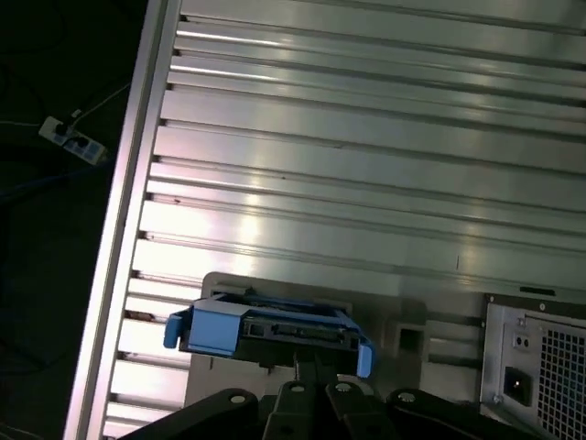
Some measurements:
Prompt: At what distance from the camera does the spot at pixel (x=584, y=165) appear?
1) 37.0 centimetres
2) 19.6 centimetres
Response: 1

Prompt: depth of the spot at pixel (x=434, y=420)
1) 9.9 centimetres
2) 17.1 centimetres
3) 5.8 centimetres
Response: 1

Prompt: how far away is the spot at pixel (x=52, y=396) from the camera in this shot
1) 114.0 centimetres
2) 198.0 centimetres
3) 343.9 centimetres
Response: 1

